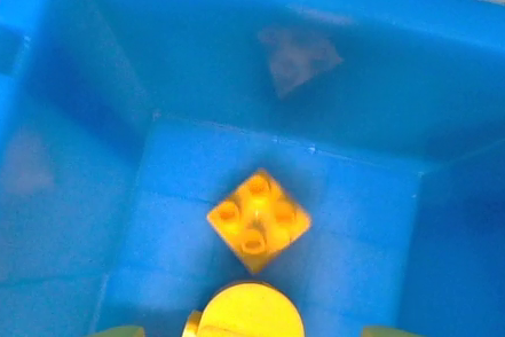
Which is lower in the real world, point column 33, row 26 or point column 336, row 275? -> point column 336, row 275
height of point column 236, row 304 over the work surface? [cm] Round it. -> 3
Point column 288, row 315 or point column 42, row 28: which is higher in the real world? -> point column 42, row 28
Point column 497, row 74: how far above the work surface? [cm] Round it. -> 10
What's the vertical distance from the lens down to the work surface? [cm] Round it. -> 20
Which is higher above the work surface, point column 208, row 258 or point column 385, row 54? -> point column 385, row 54
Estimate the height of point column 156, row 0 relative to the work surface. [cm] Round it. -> 10
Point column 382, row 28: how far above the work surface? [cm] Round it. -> 11
